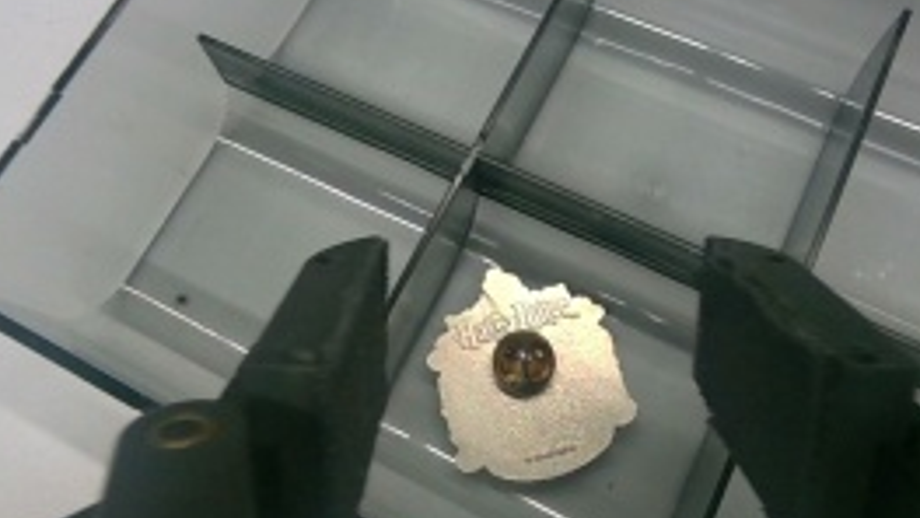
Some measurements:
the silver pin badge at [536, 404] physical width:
1.3 inches.
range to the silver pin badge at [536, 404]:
5.5 inches.
